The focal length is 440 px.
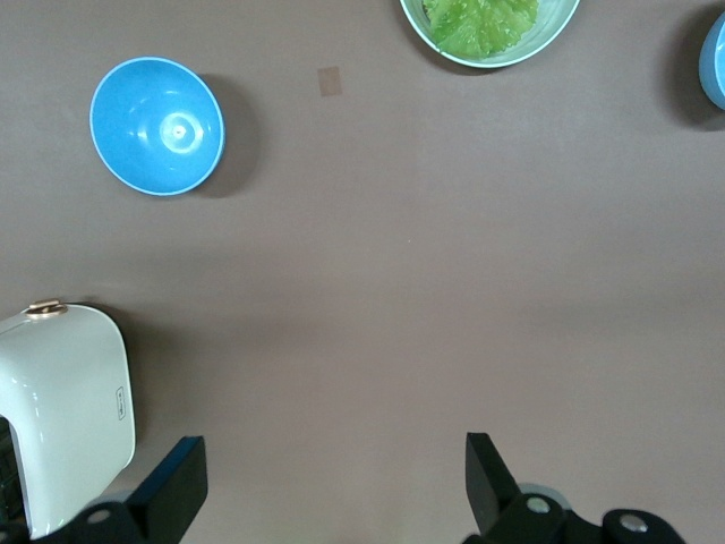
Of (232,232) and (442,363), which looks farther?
(442,363)

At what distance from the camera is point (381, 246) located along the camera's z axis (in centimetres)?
52.9

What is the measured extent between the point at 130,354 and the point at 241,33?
408mm

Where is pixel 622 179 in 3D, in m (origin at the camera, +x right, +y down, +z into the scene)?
(0.302, -0.115, 0.514)

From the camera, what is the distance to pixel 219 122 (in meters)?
0.467

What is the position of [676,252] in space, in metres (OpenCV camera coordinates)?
(0.382, -0.030, 0.534)

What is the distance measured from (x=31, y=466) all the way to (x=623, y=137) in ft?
2.330

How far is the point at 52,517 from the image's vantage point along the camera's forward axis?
0.433m

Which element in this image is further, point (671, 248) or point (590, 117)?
point (671, 248)

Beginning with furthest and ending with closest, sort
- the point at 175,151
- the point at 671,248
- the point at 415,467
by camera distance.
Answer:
the point at 415,467 > the point at 671,248 > the point at 175,151

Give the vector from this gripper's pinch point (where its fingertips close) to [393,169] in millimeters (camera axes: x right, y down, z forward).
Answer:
(42, -187, 345)

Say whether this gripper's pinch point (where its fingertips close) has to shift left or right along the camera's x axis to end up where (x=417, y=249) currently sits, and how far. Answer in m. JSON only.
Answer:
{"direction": "right", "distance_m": 0.072}

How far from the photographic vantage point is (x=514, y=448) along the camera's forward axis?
0.594m

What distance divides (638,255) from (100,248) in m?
0.655

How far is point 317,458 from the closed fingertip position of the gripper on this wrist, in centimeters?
47.2

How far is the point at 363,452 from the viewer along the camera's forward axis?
0.593 metres

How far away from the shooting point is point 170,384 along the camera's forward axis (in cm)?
56.8

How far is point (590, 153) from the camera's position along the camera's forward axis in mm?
507

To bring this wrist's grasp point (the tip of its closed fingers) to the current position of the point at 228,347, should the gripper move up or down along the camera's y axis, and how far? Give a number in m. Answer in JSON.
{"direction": "down", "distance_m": 0.027}

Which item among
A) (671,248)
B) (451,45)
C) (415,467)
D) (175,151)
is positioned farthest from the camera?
(415,467)

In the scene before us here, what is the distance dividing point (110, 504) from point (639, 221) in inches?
23.08

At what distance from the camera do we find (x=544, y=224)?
52.5cm

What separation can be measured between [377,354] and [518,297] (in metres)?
0.190

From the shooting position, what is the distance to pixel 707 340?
56.1 cm

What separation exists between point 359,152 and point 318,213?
3.35 inches

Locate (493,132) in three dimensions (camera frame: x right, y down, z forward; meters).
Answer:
(0.146, -0.166, 0.501)

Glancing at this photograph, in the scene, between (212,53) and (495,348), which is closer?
(212,53)
